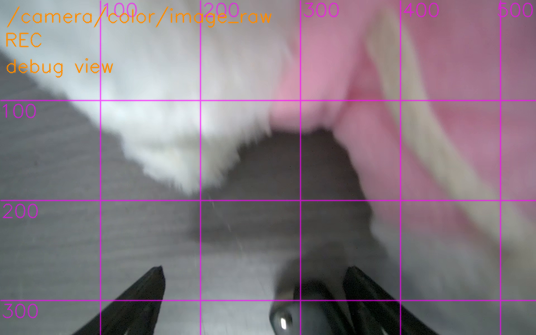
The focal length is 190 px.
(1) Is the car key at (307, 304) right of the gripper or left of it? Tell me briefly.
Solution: Hmm, right.
